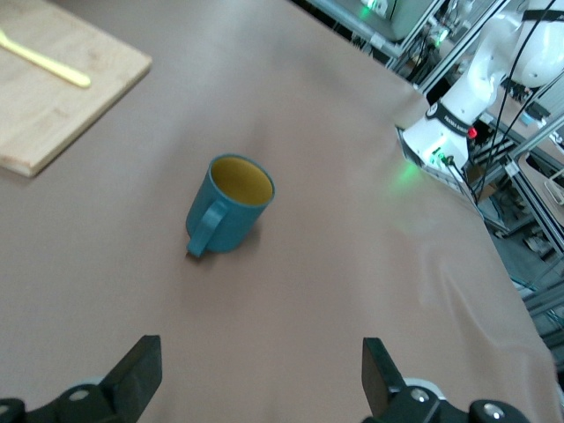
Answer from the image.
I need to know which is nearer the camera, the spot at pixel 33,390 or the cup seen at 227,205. spot at pixel 33,390
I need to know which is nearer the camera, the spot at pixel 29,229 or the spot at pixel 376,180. spot at pixel 29,229
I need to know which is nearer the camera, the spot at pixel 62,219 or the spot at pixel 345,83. spot at pixel 62,219
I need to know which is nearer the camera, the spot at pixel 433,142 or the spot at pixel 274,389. spot at pixel 274,389
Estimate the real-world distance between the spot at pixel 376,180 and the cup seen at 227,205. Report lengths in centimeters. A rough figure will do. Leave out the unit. 50
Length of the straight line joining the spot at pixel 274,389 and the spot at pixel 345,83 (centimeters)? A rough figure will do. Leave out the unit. 99
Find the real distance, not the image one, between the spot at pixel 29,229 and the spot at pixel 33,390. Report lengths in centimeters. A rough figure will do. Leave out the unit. 15
